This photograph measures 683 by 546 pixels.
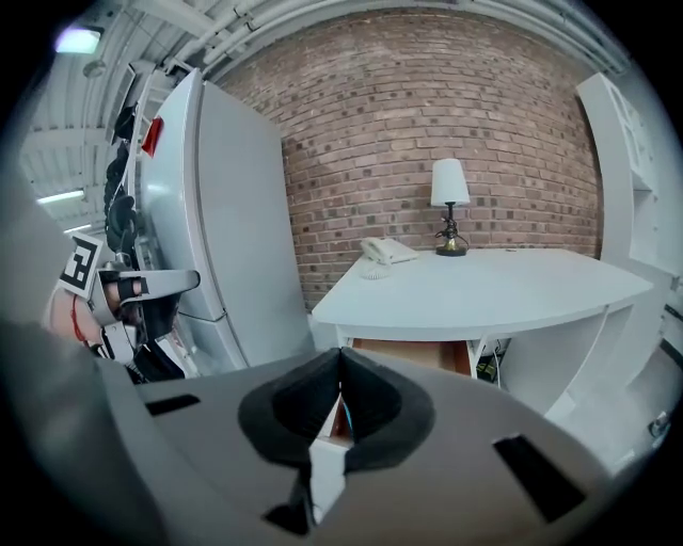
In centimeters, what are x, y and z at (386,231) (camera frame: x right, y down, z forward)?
(22.4, -18.5, 75.6)

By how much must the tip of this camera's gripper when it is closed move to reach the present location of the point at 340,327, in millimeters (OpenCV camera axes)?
(7, 73, 231)

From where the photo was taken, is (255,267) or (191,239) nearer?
(191,239)

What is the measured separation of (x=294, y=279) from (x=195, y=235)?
543mm

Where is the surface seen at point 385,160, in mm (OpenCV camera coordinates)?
(211, -515, 657)

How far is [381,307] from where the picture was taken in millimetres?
293

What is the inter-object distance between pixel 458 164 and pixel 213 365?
3.961ft

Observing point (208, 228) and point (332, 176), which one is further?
point (332, 176)

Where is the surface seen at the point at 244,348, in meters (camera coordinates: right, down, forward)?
(-0.343, 0.281, 0.493)

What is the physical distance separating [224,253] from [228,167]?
29.2 centimetres

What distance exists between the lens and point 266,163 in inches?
23.87

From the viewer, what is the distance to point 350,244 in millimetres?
826

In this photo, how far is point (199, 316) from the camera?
40.2 cm

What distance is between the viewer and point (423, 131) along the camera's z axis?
1.848 feet

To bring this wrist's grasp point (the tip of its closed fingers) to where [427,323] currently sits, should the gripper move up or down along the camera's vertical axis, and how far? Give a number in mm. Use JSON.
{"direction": "down", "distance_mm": 30}

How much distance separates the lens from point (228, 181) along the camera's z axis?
43.1cm

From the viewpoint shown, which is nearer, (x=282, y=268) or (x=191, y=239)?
(x=191, y=239)

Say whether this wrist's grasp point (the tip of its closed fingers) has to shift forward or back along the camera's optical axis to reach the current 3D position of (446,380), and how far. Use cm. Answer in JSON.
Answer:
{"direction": "back", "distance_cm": 4.8}

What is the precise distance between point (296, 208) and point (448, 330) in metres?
0.873

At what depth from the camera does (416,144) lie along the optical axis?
593 millimetres

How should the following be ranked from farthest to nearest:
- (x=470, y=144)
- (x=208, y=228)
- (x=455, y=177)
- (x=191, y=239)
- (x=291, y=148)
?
(x=291, y=148), (x=470, y=144), (x=455, y=177), (x=208, y=228), (x=191, y=239)

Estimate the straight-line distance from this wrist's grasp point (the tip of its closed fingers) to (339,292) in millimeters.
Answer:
272

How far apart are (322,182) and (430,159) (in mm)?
537

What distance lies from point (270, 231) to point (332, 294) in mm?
467

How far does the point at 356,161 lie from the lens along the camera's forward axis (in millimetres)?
693

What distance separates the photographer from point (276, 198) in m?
0.699

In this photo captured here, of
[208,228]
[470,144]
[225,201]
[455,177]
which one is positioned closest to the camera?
[208,228]
